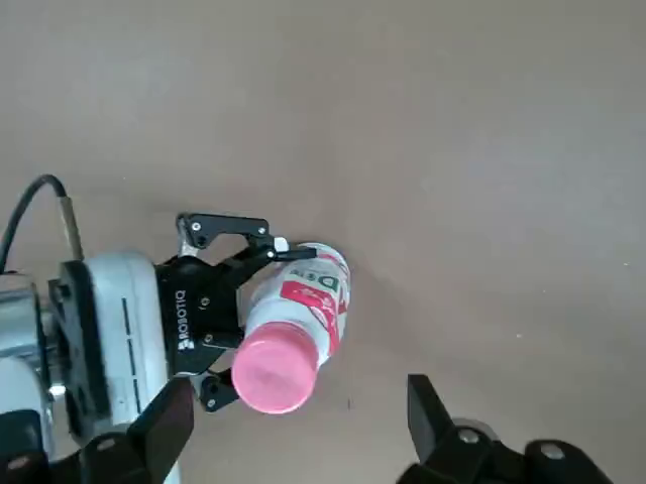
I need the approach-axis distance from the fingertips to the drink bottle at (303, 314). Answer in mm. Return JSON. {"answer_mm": 53}
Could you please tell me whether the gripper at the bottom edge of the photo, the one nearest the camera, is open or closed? It is open.
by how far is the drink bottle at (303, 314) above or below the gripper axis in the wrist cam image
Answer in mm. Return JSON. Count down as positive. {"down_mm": -11}
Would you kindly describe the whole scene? A robotic gripper reaches in from the left and is at a white container with a pink lid and a pink and white label. The surface behind it is a plain, slightly shiny greyish beige. Dark gripper fingers are also visible along the bottom edge of the photo.
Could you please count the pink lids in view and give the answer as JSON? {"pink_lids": 1}
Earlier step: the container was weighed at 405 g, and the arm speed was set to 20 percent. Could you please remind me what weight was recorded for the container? 405 g
